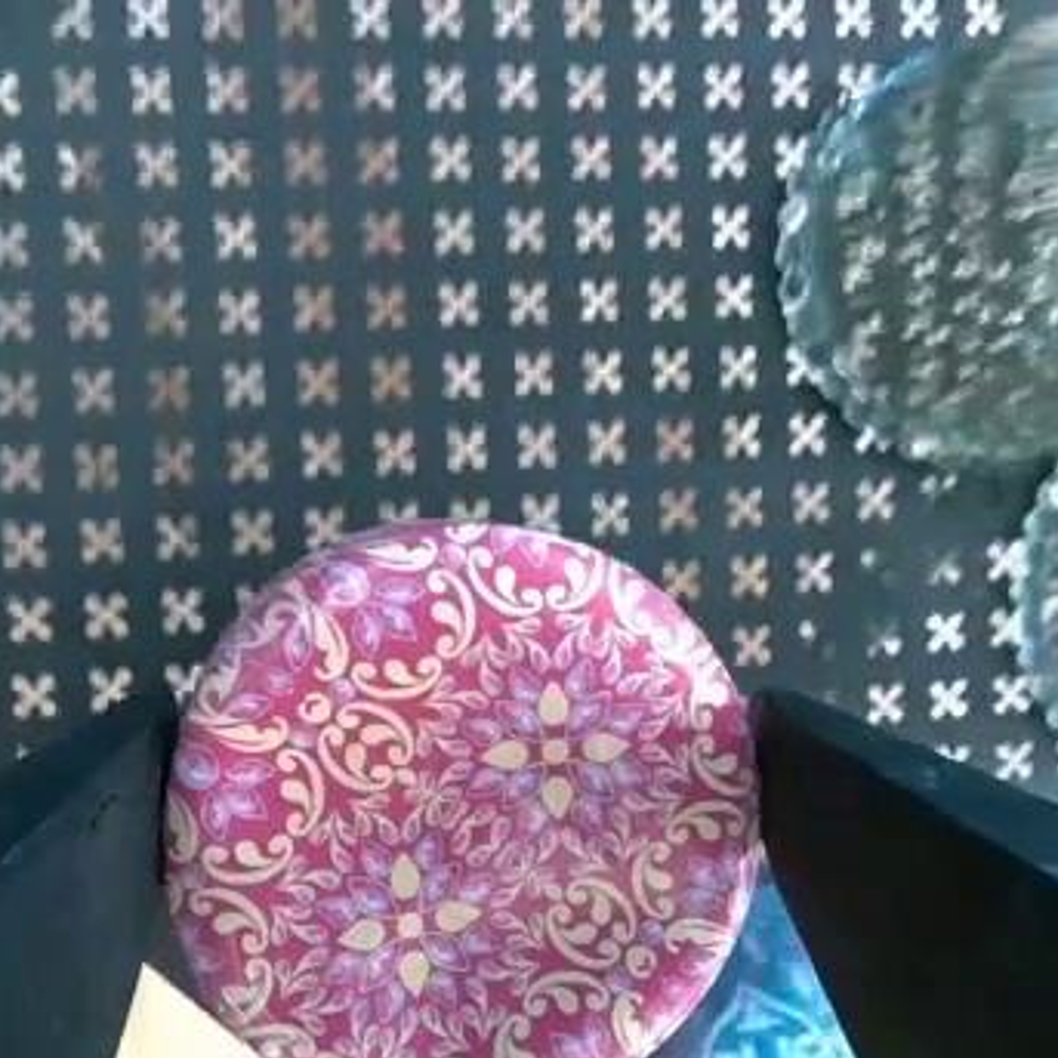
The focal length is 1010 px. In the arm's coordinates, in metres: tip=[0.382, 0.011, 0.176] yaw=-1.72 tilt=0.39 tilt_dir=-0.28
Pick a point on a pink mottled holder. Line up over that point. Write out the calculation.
Pink mottled holder: pixel (458, 809)
Spot straight below the gripper: (481, 733)
Offset right in the picture ≈ -0.004 m
Offset up in the picture ≈ -0.005 m
Picture right, in the arm's axes = (cos(yaw), sin(yaw)) = (cos(-1.72), sin(-1.72)) = (-0.149, -0.989)
Picture up, in the arm's axes = (-sin(yaw), cos(yaw)) = (0.989, -0.149)
Move = offset right * picture right + offset up * picture up = -0.004 * (-0.149, -0.989) + (-0.005) * (0.989, -0.149) = (-0.004, 0.005) m
New position = tip + move = (0.382, 0.011) + (-0.004, 0.005) = (0.378, 0.016) m
Distance to move = sqrt((-0.004)^2 + 0.005^2) = 0.006 m
Lined up before moving (within 0.02 m)? 0.006 < 0.02, so yes
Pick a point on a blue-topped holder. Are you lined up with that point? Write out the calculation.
Blue-topped holder: pixel (785, 1004)
Spot straight below the gripper: (481, 733)
Offset right in the picture ≈ 0.038 m
Offset up in the picture ≈ -0.034 m
Picture right, in the arm's axes = (cos(yaw), sin(yaw)) = (cos(-1.72), sin(-1.72)) = (-0.149, -0.989)
Picture up, in the arm's axes = (-sin(yaw), cos(yaw)) = (0.989, -0.149)
Move = offset right * picture right + offset up * picture up = 0.038 * (-0.149, -0.989) + (-0.034) * (0.989, -0.149) = (-0.039, -0.033) m
New position = tip + move = (0.382, 0.011) + (-0.039, -0.033) = (0.343, -0.022) m
Distance to move = sqrt((-0.039)^2 + (-0.033)^2) = 0.051 m
Lined up (within 0.02 m)? 0.051 >= 0.02, so no
